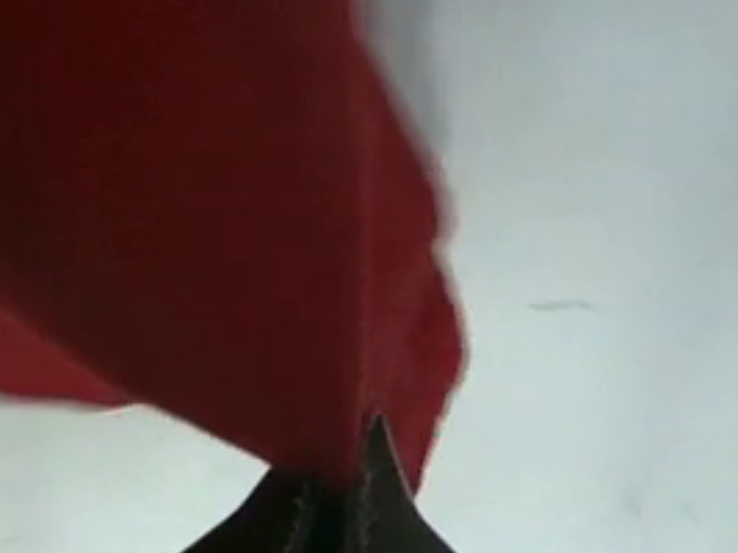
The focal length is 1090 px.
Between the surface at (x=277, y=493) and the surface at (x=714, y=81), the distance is 6 inches.
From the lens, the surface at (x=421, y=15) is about 8 inches away.
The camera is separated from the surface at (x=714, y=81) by 8 inches.
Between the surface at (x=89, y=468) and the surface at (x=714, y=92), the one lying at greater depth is the surface at (x=89, y=468).
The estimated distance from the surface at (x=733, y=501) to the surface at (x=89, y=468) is 7 inches.
